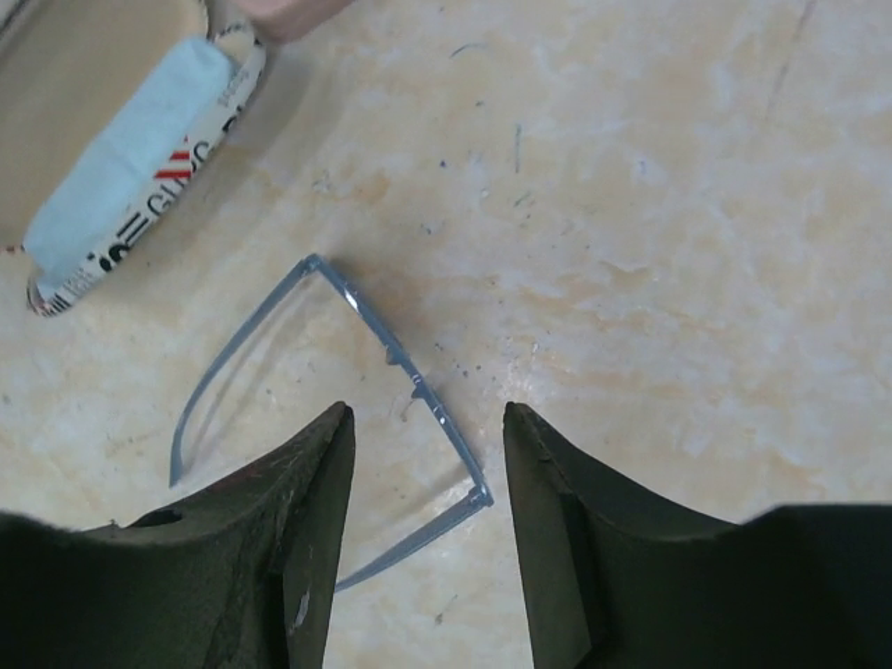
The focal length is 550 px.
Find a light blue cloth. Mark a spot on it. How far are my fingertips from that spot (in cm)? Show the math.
Where the fingertips would meet: at (432, 413), depth ≈ 14.9 cm
Light blue cloth: at (126, 156), depth ≈ 26.2 cm
Ahead = object depth - fingertip depth = 26.2 - 14.9 = 11.3 cm
Right of the fingertips ≈ -15.1 cm
Down from the fingertips ≈ -10.8 cm
Straight-line distance = sqrt(ahead^2 + right^2 + down^2) = sqrt(11.3^2 + (-15.1)^2 + (-10.8)^2) = 21.7 cm
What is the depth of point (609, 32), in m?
0.274
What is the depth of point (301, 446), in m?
0.108
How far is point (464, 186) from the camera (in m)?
0.281
